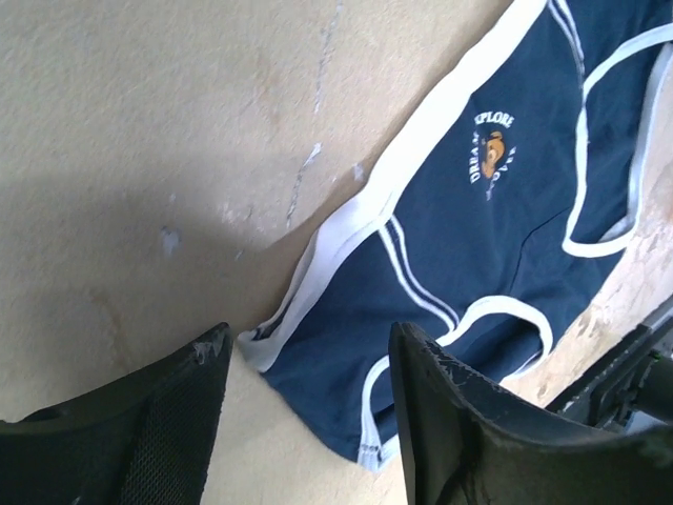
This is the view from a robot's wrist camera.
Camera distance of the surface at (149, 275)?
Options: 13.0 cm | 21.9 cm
13.0 cm
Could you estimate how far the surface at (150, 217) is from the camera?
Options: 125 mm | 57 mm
125 mm
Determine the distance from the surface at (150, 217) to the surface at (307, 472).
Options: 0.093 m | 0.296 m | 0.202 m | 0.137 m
0.137 m
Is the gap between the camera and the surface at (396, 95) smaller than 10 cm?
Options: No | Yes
No
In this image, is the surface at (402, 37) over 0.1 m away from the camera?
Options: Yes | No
Yes
